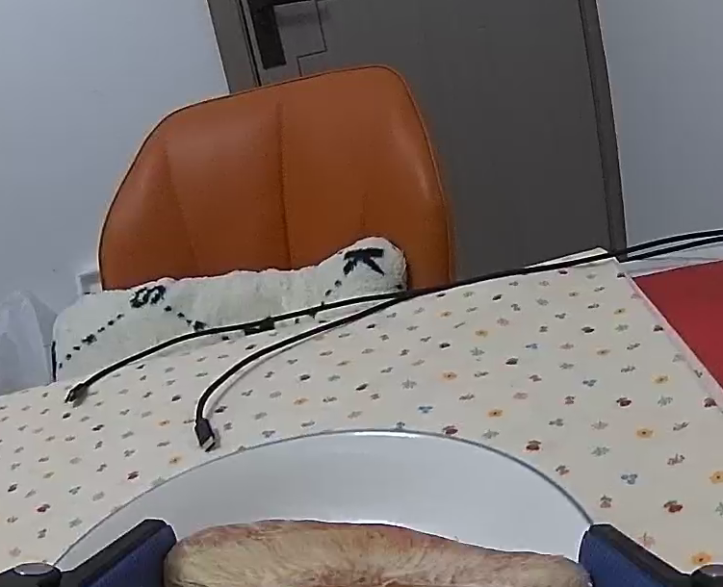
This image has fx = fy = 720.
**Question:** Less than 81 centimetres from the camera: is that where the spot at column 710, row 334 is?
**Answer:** yep

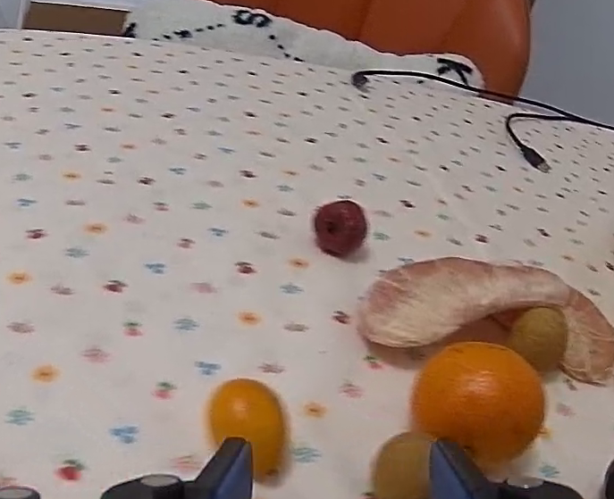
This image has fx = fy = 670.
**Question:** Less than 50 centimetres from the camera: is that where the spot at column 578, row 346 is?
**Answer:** yep

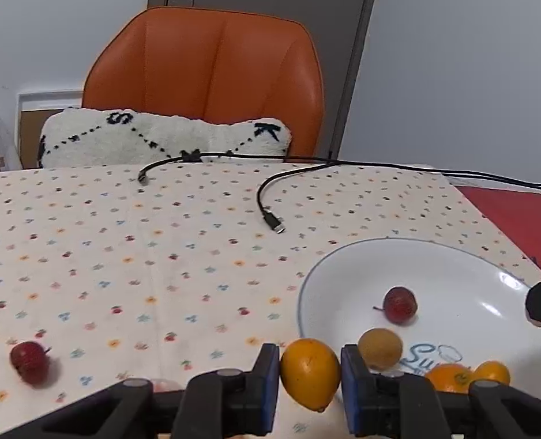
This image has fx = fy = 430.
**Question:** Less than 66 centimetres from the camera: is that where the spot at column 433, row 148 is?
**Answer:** nope

